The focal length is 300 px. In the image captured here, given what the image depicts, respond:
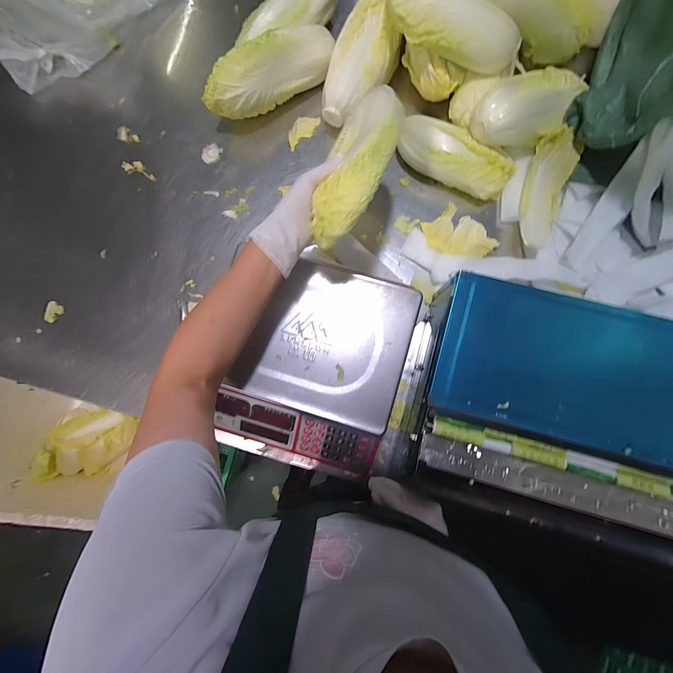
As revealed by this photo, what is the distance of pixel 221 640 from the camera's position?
0.515 ft

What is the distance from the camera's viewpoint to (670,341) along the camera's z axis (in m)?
0.36

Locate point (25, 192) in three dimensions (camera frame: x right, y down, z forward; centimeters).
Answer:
(-65.9, -30.6, 64.2)

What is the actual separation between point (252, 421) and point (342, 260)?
0.32 metres

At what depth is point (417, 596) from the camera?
0.742 feet

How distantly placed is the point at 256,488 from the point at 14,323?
99.4 cm

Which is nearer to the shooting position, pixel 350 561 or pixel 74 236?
pixel 350 561

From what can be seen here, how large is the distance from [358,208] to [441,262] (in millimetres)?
264

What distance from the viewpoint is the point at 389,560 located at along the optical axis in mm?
254

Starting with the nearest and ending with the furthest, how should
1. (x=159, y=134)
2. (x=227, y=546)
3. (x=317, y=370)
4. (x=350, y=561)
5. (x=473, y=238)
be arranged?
(x=227, y=546), (x=350, y=561), (x=317, y=370), (x=473, y=238), (x=159, y=134)

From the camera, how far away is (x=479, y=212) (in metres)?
0.57

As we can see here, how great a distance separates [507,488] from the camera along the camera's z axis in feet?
1.20

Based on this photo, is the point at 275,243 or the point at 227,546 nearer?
the point at 227,546

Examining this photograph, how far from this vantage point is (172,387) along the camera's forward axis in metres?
0.32

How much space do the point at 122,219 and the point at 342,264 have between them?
0.45 meters

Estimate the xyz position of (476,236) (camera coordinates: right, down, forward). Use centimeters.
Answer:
(25.6, -18.2, 55.4)

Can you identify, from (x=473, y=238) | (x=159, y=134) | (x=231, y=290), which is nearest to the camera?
(x=231, y=290)

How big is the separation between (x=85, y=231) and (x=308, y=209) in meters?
0.54

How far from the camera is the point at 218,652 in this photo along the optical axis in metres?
0.15

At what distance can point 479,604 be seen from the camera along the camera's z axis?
236mm

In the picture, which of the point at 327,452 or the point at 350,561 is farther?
the point at 327,452

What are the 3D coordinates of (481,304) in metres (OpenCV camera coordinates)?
(0.186, -0.041, 0.389)

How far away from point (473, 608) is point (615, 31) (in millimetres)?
837
